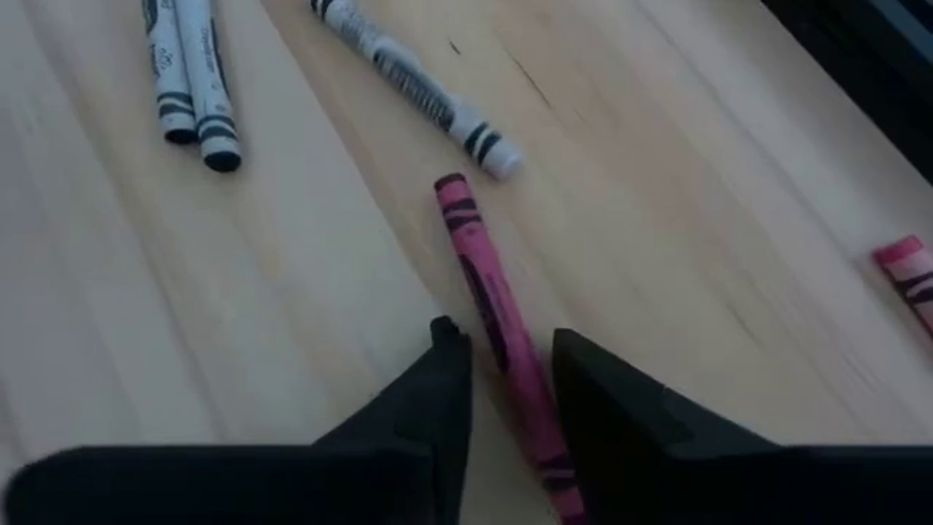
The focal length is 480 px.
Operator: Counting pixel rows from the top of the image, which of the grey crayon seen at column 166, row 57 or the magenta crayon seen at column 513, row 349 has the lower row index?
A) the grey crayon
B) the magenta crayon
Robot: A)
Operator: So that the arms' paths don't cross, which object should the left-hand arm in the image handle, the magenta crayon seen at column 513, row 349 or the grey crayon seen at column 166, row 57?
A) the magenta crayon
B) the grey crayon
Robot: B)
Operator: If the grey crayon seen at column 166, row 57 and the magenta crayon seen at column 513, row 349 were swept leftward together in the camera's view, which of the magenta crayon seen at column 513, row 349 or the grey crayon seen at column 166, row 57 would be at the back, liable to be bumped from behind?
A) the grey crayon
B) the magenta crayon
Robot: B)
